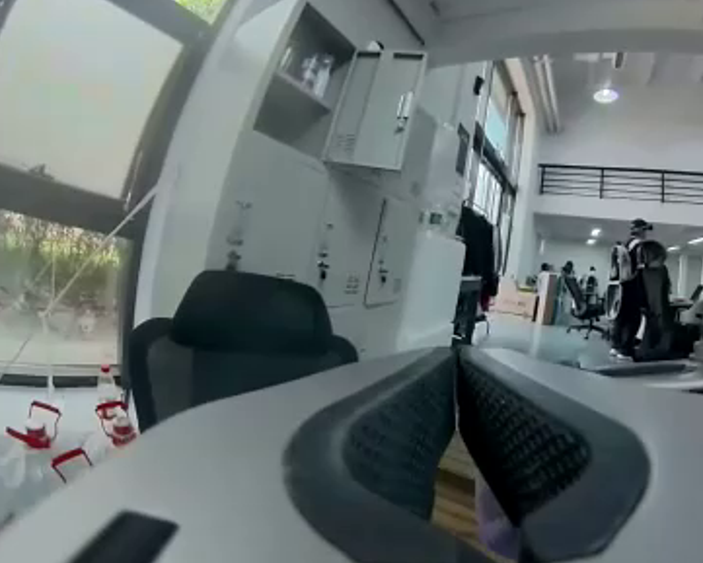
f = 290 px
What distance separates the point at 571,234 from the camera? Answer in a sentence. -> In this image, the depth of the point at 571,234 is roughly 4891 mm.
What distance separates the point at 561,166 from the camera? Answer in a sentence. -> In this image, the depth of the point at 561,166 is roughly 4838 mm.
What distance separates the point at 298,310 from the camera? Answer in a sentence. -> In this image, the depth of the point at 298,310 is roughly 774 mm.
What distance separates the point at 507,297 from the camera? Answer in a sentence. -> In this image, the depth of the point at 507,297 is roughly 4983 mm.
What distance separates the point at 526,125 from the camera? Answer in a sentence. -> In this image, the depth of the point at 526,125 is roughly 4752 mm.
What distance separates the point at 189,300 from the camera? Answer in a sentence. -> In this image, the depth of the point at 189,300 is roughly 660 mm.
